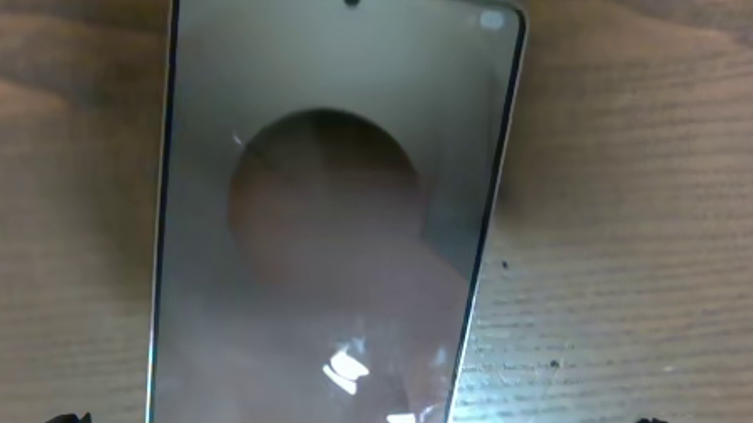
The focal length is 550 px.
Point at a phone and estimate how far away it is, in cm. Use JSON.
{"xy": [345, 71], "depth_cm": 11.7}
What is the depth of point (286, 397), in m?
0.14
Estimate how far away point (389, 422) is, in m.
0.14
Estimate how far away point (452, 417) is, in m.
0.15
